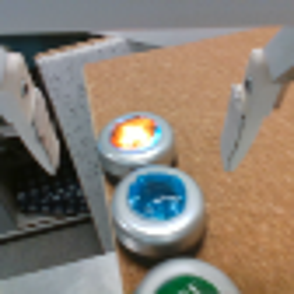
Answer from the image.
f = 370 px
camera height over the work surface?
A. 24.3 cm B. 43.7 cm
A
